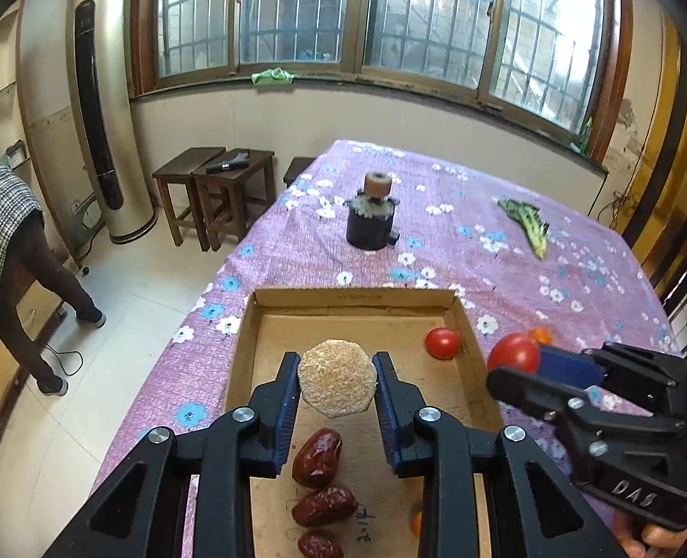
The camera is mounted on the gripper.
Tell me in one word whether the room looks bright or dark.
Bright
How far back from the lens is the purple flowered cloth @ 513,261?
39.0 centimeters
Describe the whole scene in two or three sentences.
A table with a flowered purple cloth stands in a room with barred windows, and an open cardboard box on it holds dates and a tomato. Black gripper jaws in the foreground hold a round, pale, crusty item above the box, while another black gripper is at the right. Wooden stools stand behind the table, and part of a person is visible at the left.
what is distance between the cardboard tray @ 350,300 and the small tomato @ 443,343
9.7 centimeters
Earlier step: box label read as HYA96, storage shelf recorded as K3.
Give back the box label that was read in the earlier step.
The box label was read as HYA96.
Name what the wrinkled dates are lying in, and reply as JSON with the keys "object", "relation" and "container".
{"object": "dates", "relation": "in", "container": "cardboard box"}
